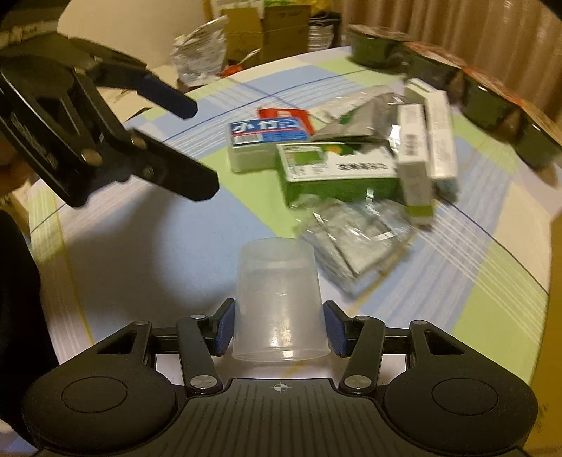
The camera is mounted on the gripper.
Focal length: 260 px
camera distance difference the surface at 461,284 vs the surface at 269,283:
5 cm
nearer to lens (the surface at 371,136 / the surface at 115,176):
The surface at 115,176
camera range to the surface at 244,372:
15 cm
